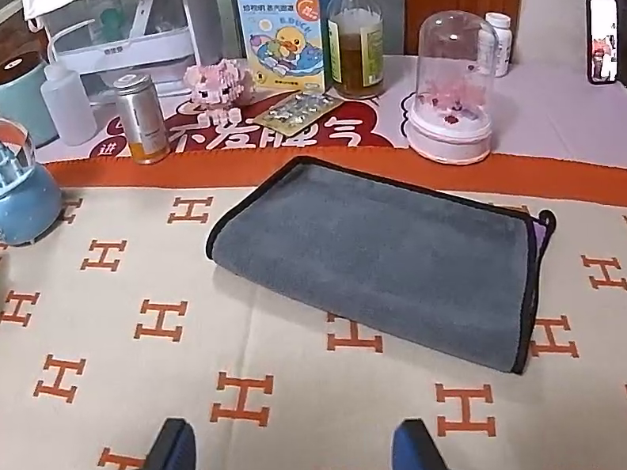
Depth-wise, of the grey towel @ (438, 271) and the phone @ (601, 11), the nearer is the grey towel.
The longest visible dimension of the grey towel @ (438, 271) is 30 centimeters.
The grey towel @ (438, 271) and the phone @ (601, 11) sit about 62 centimeters from each other.
